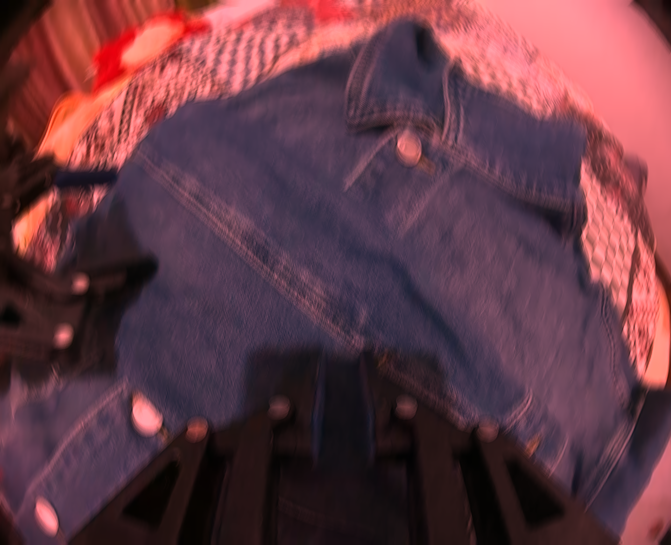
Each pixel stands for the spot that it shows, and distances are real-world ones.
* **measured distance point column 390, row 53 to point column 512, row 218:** 0.135 m.
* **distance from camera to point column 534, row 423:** 0.102 m.
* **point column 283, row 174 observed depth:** 0.153 m.
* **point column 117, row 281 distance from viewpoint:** 0.103 m.
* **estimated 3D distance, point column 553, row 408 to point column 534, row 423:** 0.022 m.
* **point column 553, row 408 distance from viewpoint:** 0.107 m.
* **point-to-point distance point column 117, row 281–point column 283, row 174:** 0.112 m.
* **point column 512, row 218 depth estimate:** 0.141 m.
